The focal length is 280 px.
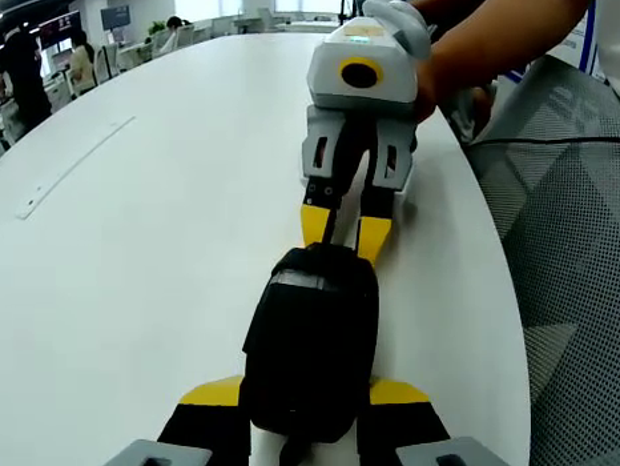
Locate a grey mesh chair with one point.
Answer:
[599,302]

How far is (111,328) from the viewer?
0.166m

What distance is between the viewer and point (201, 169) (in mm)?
299

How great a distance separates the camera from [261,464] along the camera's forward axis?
0.374ft

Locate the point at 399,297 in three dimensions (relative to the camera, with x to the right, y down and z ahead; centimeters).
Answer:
(6.3, 4.5, 18.7)

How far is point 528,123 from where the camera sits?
0.249m

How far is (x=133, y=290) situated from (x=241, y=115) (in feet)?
1.032

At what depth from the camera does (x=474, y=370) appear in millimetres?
145

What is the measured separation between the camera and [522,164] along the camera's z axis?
0.253 metres

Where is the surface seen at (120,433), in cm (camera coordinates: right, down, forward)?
(-12.3, 12.7, 11.4)

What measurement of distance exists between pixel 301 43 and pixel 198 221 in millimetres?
1035

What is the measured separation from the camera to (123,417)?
12.2 cm

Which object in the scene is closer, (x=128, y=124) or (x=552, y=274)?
(x=552, y=274)

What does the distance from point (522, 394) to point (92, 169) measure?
55.5 cm

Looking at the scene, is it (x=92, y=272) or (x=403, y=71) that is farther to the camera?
(x=92, y=272)

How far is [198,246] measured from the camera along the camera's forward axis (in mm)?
221

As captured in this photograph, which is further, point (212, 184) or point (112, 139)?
point (112, 139)

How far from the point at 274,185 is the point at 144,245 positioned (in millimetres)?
137
